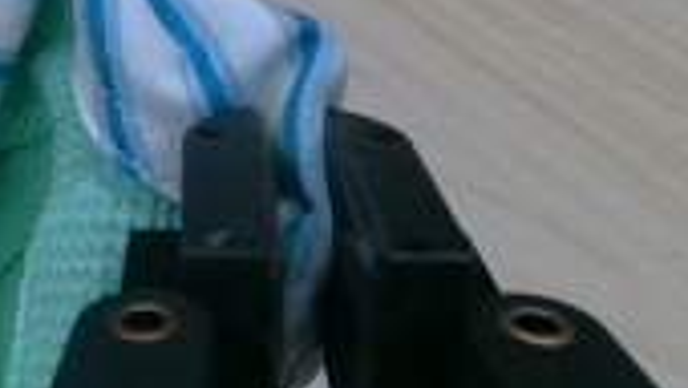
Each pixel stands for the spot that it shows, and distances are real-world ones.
Checking: how far is the point at 499,357 from the point at 406,313? Tell me briefly.
Roughly 0.9 cm in a straight line.
Tell me the distance from the camera to the point at 431,280. Tell me briefly.
Somewhere near 7.3 cm.
the point at 135,151 further than 5 cm from cam
(Y/N)
Y.
depth from camera for the point at 406,313
Tell me briefly.
Estimated at 7.4 cm.
